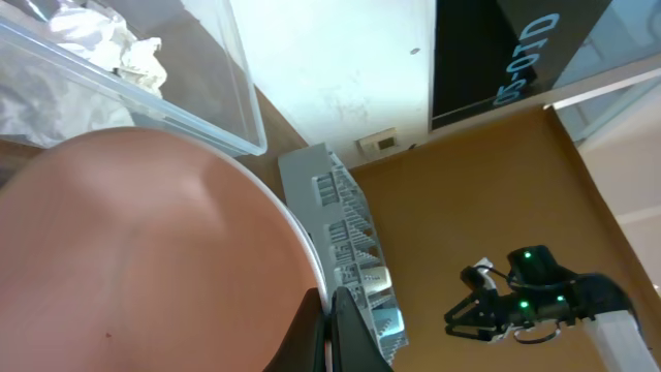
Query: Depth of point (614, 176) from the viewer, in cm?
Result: 154.1 centimeters
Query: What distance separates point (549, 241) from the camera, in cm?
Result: 103.5 centimeters
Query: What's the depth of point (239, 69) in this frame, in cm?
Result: 32.9 centimeters
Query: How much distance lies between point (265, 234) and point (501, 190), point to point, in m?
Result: 1.153 meters
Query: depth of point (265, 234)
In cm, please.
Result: 11.9 centimeters
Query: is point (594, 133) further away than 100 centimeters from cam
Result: yep
